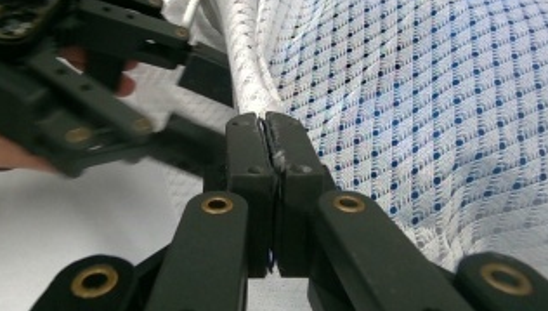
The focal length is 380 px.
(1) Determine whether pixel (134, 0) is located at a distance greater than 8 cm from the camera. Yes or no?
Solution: yes
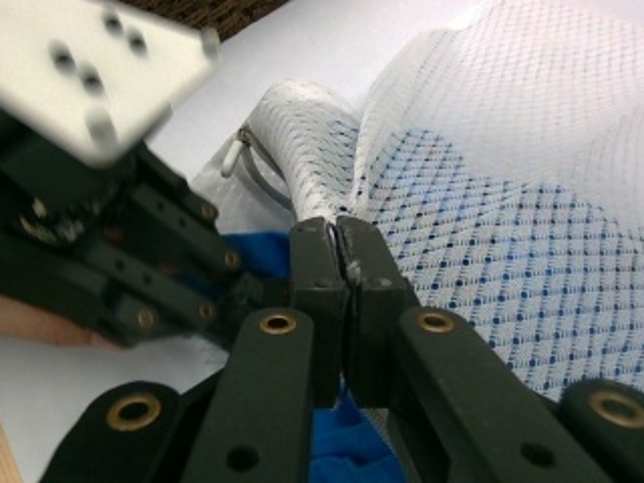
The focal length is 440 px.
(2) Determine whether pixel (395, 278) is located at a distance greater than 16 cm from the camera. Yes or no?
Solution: no
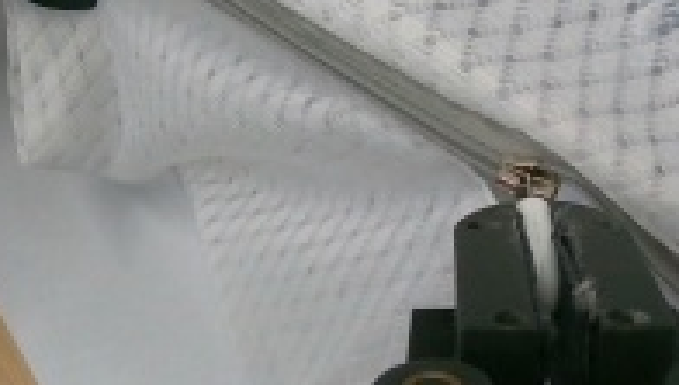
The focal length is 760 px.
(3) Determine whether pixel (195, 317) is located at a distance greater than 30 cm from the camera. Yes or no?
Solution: no
